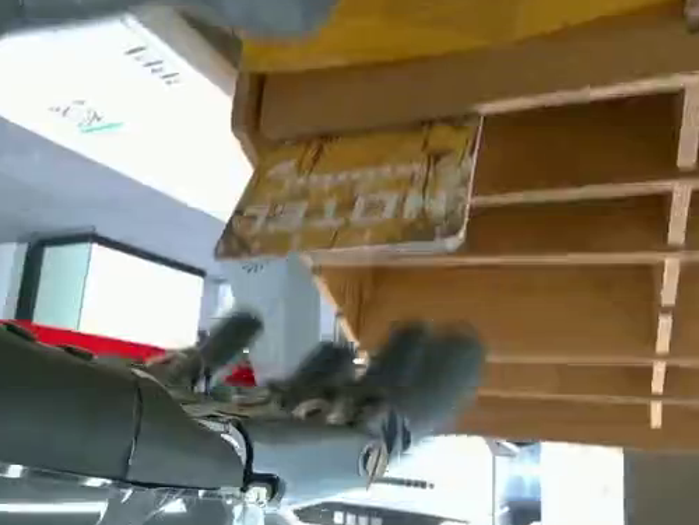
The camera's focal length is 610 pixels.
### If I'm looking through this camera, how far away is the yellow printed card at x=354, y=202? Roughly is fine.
130 millimeters.

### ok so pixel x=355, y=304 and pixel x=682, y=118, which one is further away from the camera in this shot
Pixel x=355, y=304.

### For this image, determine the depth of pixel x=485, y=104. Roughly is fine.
134 millimeters.

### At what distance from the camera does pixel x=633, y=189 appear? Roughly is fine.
144 millimeters.

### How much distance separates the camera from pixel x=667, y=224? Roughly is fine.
156 millimeters.

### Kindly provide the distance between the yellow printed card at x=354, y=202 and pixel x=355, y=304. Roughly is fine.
97 millimeters.

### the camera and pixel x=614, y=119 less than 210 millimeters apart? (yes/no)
Yes.

